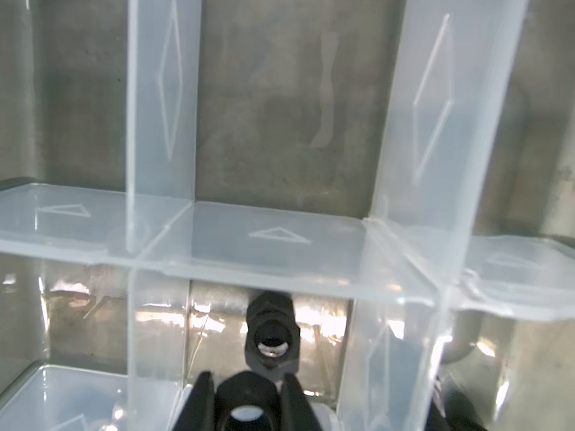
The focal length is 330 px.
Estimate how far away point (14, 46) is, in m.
0.117
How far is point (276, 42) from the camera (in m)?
0.112
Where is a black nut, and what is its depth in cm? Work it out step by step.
Position in the image: (273, 335)
Edges: (246, 335), (300, 337)
Size in pixels = sqrt((300 - 246)^2 + (337 - 335)^2) = 54 px
Actual size ≈ 1.8 cm
Distance from the camera = focal length * actual size / size in pixels = 330 * 1.8 / 54 = 11.0 cm
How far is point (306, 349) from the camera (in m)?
0.131
